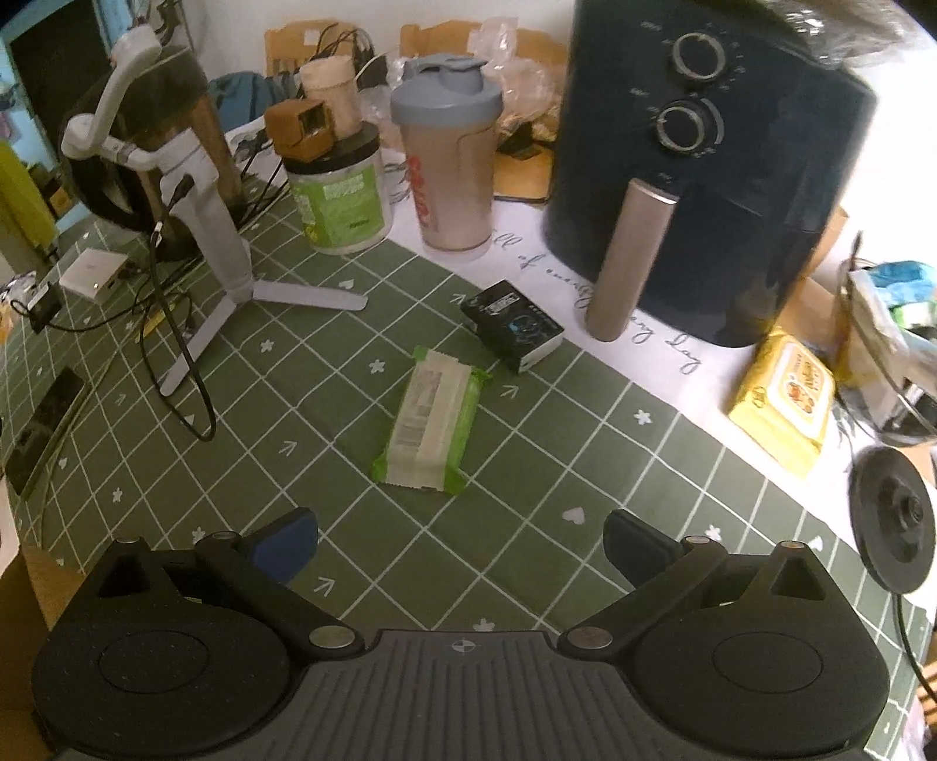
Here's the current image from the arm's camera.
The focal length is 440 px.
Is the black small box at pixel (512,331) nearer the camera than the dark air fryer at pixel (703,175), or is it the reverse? The dark air fryer is closest.
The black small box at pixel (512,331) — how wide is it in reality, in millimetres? 54 millimetres or so.
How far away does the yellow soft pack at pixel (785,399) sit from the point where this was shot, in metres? That's 0.286 metres.
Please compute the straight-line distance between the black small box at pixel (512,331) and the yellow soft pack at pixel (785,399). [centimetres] About 23.4 centimetres, straight-line.
